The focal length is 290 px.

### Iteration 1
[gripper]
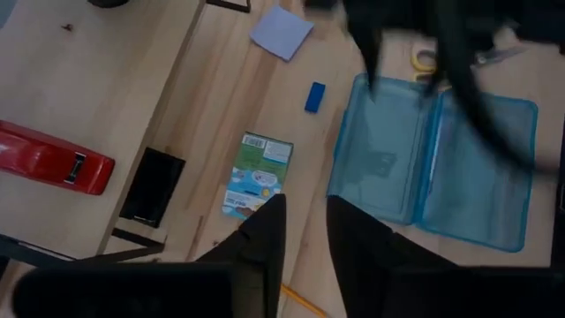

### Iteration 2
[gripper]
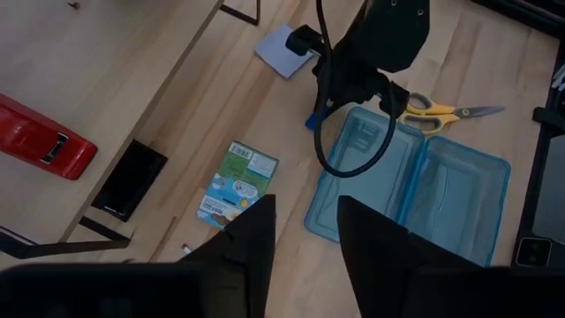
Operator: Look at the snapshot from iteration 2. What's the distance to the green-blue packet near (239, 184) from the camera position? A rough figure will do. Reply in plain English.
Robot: Approximately 39 cm.

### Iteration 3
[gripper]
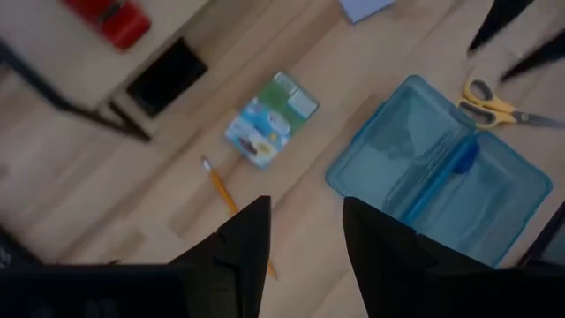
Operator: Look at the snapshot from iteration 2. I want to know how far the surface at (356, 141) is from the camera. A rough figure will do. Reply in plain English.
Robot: Estimated at 45 cm.
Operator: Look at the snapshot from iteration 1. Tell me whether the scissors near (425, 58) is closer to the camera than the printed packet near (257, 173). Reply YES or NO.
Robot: NO
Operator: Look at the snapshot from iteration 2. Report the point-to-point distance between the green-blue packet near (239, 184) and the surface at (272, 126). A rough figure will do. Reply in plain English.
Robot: About 11 cm.
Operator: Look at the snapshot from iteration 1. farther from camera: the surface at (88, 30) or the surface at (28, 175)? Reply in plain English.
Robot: It would be the surface at (88, 30).
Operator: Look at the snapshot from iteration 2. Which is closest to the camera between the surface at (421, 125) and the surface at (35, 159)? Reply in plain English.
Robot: The surface at (35, 159) is nearer the lens.
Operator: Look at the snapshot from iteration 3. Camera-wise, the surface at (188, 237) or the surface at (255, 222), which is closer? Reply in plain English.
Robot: The surface at (255, 222) sits closer.
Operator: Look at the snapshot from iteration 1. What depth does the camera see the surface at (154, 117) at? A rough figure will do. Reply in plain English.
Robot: Estimated at 28 cm.
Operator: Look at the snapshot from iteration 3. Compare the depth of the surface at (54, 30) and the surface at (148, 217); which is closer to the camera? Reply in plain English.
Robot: The surface at (54, 30) sits closer.
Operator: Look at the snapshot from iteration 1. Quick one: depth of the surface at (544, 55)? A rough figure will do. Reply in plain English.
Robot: Close to 45 cm.
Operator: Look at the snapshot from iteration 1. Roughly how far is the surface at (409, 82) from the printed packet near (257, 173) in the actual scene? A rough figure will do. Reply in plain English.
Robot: Estimated: 28 cm.
